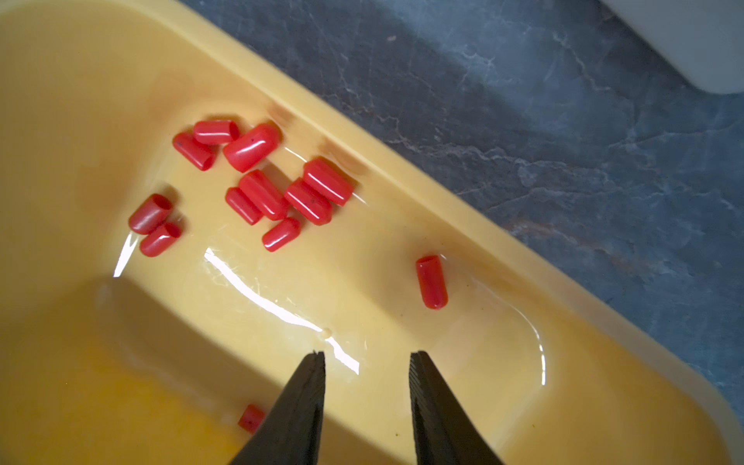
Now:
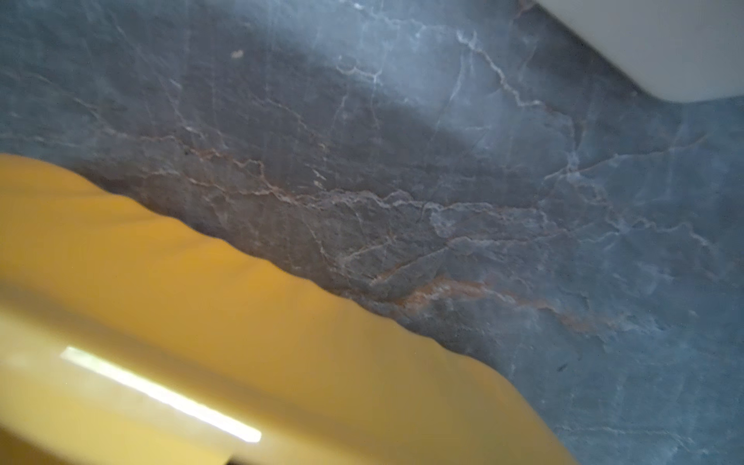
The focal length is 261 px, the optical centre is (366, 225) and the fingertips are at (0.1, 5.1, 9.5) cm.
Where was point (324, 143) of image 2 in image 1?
[446, 108]
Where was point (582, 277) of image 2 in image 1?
[631, 227]
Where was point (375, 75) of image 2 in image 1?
[489, 60]
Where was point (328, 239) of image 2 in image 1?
[439, 181]
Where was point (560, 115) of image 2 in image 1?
[624, 99]
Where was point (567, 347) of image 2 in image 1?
[614, 283]
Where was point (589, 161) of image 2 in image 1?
[644, 135]
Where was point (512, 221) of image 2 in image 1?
[581, 177]
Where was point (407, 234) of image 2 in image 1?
[499, 182]
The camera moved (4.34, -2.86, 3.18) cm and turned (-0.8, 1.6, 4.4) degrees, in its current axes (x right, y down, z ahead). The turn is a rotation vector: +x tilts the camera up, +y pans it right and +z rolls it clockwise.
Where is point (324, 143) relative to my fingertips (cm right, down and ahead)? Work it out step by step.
Same point in image 1: (446, 108)
Lens distortion: small
Without the rotation = (446, 108) rotated by (0.8, -1.6, -4.4) degrees = (429, 99)
Shift in x = 429 - 324 = 105 px
Pixels from centre = 429 - 366 = 63 px
Depth = (focal length · move right - pixels from centre · move ahead) / shift = (261 · 4.34 - 63 · 3.18) / 105 = (1132.74 - 200.34) / 105 = 932.4 / 105 = 8.9 cm
Right of the camera ≈ -1.4 cm
Down from the camera ≈ -2.6 cm
From the fingertips = (right, down, depth) - fingertips = (-1.4, -2.6, 8.9) - (0.1, 5.1, 9.5) = (-1.5, -7.7, -0.6) cm
Between the fingers? no
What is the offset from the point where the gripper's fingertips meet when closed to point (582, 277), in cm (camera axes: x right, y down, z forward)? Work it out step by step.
Same point in image 1: (631, 227)
Lens distortion: small
Without the rotation = (631, 227) rotated by (0.8, -1.6, -4.4) degrees = (616, 204)
Shift in y = 204 - 277 = -73 px
Pixels from centre = 204 - 225 = -21 px
Depth = (focal length · move down - pixels from centre · move ahead) / shift = (261 · (-2.86) - (-21) · 3.18) / (-73) = (-746.46 - (-66.78)) / (-73) = -679.68 / (-73) = 9.3 cm
Right of the camera ≈ 7.7 cm
Down from the camera ≈ 1.7 cm
From the fingertips = (right, down, depth) - fingertips = (7.7, 1.7, 9.3) - (0.1, 5.1, 9.5) = (7.6, -3.4, -0.2) cm
Between the fingers? no
